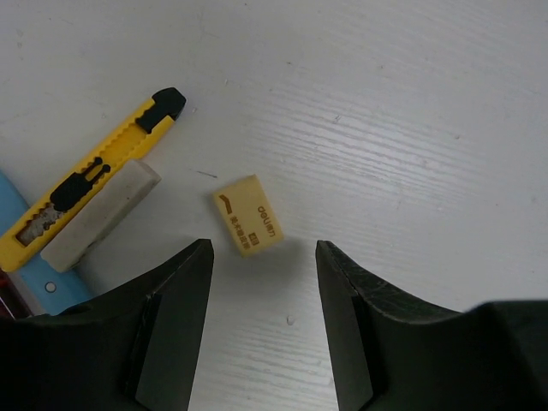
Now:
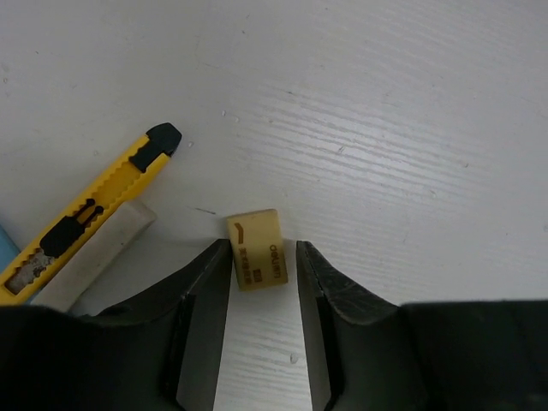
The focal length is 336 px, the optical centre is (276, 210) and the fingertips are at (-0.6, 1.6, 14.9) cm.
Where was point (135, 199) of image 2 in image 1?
[141, 160]
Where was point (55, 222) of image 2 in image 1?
[64, 178]
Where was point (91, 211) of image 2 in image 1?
[98, 169]
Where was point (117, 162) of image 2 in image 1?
[125, 123]
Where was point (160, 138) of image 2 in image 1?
[165, 101]
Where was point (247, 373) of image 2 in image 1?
[242, 333]
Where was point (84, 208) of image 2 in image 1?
[92, 166]
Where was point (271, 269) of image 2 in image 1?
[265, 229]
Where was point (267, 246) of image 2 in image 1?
[256, 209]
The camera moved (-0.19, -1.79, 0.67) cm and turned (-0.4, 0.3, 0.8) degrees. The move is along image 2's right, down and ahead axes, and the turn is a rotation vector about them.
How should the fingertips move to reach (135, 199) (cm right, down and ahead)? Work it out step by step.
Same point in image 1: (141, 160)
Lens distortion: small
Corrected for the turn = (141, 160) rotated by (0.4, -0.3, -0.8) degrees = (138, 159)
Shift in y = 159 - 199 = -40 px
Pixels from centre = 159 - 210 = -51 px
Depth = (focal length * move down - pixels from centre * move ahead) / shift = (336 * (-1.79) - (-51) * 0.67) / (-40) = (-601.44 - (-34.17)) / (-40) = -567.27 / (-40) = 14.2 cm
Right of the camera = (x - centre x) * depth / focal length = (135 - 276) * 14.2 / 336 = -6.0 cm
Down from the camera = (y - centre y) * depth / focal length = (199 - 210) * 14.2 / 336 = -0.5 cm
From the fingertips = (right, down, depth) - fingertips = (-6.0, -0.5, 14.2) - (-0.6, 1.6, 14.9) = (-5.4, -2.1, -0.7) cm
Is that point where the fingertips would close? no
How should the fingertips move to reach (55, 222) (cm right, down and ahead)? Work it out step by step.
Same point in image 1: (64, 178)
Lens distortion: small
Corrected for the turn = (64, 178) rotated by (0.4, -0.3, -0.8) degrees = (61, 179)
Shift in y = 179 - 222 = -43 px
Pixels from centre = 179 - 210 = -31 px
Depth = (focal length * move down - pixels from centre * move ahead) / shift = (336 * (-1.79) - (-31) * 0.67) / (-43) = (-601.44 - (-20.77)) / (-43) = -580.67 / (-43) = 13.5 cm
Right of the camera = (x - centre x) * depth / focal length = (55 - 276) * 13.5 / 336 = -8.9 cm
Down from the camera = (y - centre y) * depth / focal length = (222 - 210) * 13.5 / 336 = 0.5 cm
From the fingertips = (right, down, depth) - fingertips = (-8.9, 0.5, 13.5) - (-0.6, 1.6, 14.9) = (-8.3, -1.1, -1.4) cm
Is that point where the fingertips would close? no
